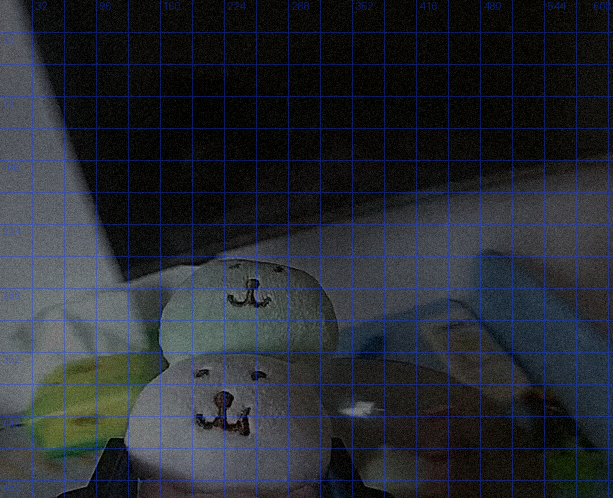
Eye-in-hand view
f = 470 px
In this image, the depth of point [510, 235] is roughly 19.2 in.
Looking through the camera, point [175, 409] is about 4.0 in away.
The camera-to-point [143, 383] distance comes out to 14.4 in.
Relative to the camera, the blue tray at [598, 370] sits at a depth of 10.7 in.
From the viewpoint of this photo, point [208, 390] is 4.1 in away.
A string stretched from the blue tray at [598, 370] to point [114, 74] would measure 14.8 in.
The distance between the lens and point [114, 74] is 11.0 in.
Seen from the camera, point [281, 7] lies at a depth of 11.2 in.
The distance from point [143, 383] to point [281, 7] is 12.2 in.
